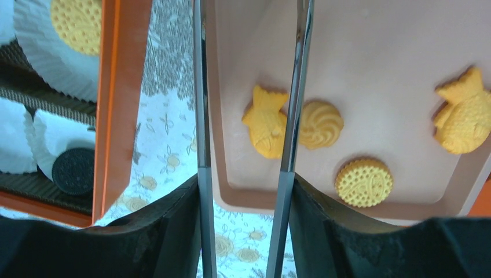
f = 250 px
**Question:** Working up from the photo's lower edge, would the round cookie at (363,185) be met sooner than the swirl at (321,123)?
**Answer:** yes

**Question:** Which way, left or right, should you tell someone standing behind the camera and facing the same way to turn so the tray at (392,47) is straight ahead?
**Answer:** right

